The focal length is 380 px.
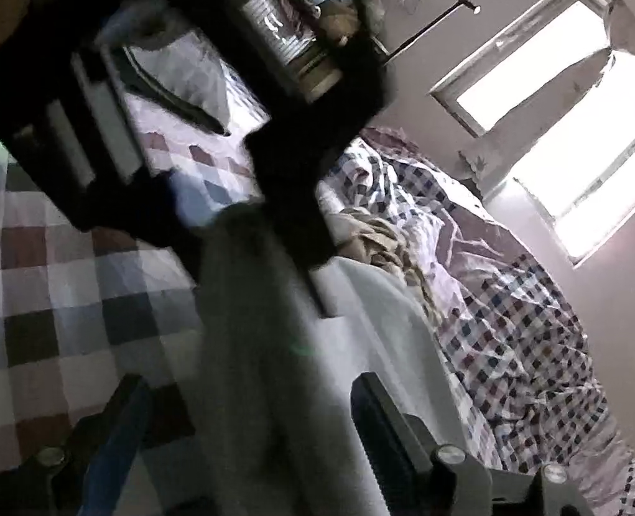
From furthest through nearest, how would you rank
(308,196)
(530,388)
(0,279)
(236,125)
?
(530,388)
(236,125)
(0,279)
(308,196)

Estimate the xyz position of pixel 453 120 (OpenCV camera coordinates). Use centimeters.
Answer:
(60.3, -58.7, 150.2)

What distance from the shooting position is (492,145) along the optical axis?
4.170 feet

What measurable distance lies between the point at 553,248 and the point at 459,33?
40.73 inches

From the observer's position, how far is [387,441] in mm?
87

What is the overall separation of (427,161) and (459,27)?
2.835ft

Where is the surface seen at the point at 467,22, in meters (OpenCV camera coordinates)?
(0.755, -1.102, 1.456)

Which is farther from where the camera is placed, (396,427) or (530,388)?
(530,388)

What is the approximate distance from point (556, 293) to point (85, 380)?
1170mm

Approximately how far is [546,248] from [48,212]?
151.8cm

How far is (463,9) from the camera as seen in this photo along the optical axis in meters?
1.452

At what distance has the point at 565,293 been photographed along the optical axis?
47.80 inches

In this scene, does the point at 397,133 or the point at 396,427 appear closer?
the point at 396,427

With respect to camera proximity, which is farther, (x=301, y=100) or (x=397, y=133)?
(x=397, y=133)

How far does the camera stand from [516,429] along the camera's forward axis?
696 millimetres

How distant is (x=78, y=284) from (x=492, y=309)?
2.884ft

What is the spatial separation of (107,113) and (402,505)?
0.138 metres

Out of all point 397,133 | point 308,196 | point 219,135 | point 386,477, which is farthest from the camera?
point 397,133

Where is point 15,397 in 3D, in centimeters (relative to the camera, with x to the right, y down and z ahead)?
(-11.5, 5.4, 10.6)

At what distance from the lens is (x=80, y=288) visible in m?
0.152

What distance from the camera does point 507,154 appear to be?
126.4cm

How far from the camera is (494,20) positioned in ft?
4.635

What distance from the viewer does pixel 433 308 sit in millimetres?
546
